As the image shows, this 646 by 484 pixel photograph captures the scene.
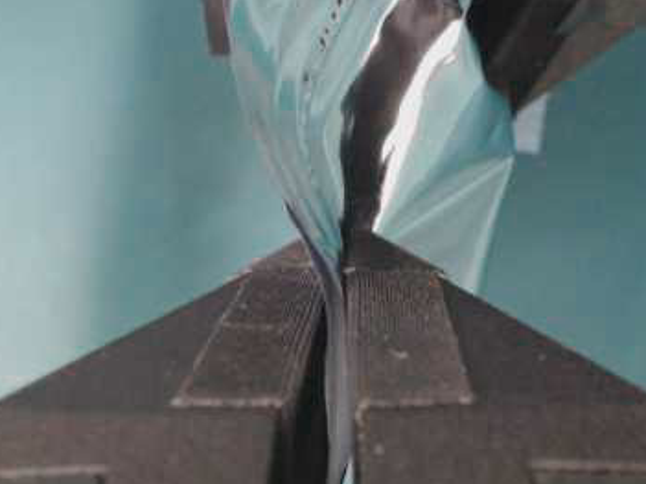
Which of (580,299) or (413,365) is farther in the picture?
(580,299)

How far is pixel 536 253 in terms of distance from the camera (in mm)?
304

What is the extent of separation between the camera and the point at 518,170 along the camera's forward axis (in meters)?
0.295

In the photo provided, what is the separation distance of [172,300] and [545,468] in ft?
0.769

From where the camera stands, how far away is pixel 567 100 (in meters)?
0.289

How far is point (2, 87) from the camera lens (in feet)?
0.944

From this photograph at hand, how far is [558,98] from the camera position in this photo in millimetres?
289

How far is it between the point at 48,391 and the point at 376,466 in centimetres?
2.8

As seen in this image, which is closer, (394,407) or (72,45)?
(394,407)

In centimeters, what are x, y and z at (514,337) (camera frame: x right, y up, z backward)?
(1.7, -0.9, -10.6)

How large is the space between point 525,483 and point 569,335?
0.239 m

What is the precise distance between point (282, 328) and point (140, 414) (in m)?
0.024

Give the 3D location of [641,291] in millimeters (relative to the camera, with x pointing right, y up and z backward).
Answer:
(83, -13, -308)

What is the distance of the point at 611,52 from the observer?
0.936ft

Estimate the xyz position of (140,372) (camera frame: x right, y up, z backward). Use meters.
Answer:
(-0.015, -0.011, -0.099)

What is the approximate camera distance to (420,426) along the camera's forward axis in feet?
0.288

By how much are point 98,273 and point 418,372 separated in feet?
0.712

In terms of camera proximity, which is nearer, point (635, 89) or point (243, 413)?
point (243, 413)

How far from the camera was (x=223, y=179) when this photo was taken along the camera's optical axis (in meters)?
0.297

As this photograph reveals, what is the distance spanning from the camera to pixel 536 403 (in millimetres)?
91

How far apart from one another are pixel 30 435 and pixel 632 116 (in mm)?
231
